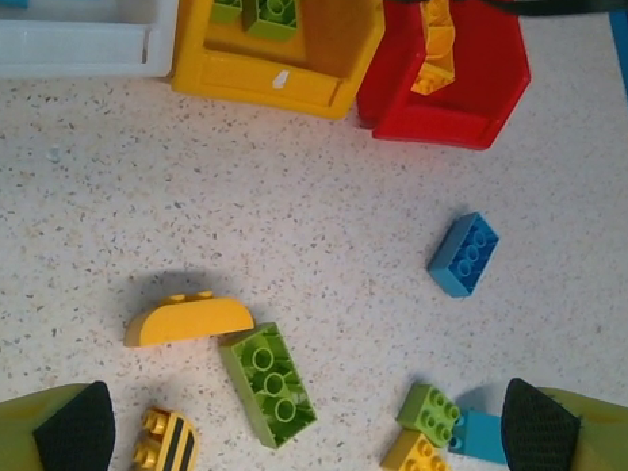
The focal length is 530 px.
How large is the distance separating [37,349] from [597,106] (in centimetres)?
61.5

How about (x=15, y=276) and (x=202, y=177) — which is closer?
(x=15, y=276)

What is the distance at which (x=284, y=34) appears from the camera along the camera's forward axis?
35.8cm

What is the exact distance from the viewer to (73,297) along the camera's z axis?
0.900 feet

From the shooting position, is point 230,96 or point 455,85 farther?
point 455,85

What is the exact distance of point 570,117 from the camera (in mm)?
571

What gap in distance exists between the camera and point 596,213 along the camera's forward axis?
56.1 centimetres

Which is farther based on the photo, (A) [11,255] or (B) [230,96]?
(B) [230,96]

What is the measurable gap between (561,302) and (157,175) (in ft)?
1.272

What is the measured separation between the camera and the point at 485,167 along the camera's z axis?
47.5 centimetres

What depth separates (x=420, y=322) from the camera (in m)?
0.400

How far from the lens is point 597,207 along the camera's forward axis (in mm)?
564

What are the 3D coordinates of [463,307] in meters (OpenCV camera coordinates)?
(0.120, 0.058, 0.428)

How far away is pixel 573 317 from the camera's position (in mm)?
505

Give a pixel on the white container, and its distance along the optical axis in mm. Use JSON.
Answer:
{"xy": [31, 45], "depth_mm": 247}

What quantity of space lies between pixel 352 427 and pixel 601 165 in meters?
0.427

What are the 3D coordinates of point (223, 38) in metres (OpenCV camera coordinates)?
(-0.060, -0.132, 0.348)

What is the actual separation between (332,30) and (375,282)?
17.9 centimetres
